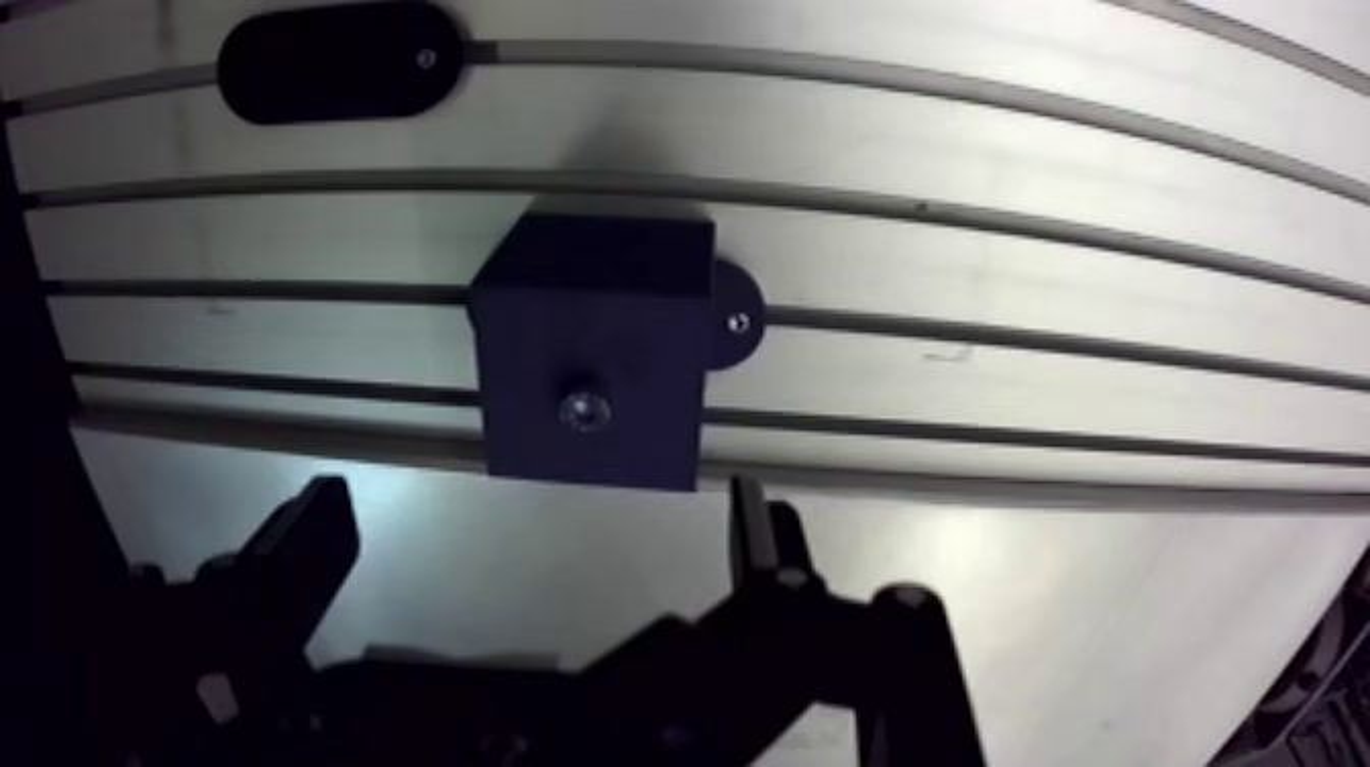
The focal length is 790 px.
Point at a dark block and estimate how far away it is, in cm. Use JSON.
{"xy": [592, 307], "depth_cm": 23.7}
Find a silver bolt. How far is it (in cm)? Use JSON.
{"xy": [588, 415], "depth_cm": 25.2}
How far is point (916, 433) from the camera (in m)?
0.342
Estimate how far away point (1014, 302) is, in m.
0.300
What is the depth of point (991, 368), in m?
0.317
